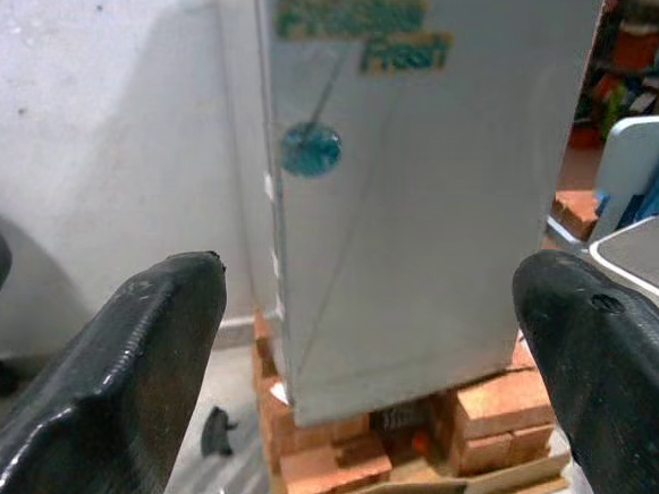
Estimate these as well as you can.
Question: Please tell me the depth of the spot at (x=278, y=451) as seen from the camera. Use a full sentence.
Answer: The camera is separated from the spot at (x=278, y=451) by 88.5cm.

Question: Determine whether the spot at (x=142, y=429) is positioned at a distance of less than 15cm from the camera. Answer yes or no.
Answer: yes

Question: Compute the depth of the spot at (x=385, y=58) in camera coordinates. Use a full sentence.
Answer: From where the picture was taken, the spot at (x=385, y=58) is about 50.7cm away.

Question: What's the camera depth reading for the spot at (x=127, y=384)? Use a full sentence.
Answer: The distance from the camera to the spot at (x=127, y=384) is 6.1cm.

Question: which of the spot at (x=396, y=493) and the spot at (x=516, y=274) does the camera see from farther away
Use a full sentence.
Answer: Between the spot at (x=396, y=493) and the spot at (x=516, y=274), the more distant from the lens is the spot at (x=396, y=493).

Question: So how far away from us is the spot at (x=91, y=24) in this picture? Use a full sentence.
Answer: The camera sees the spot at (x=91, y=24) at a depth of 84.1cm.

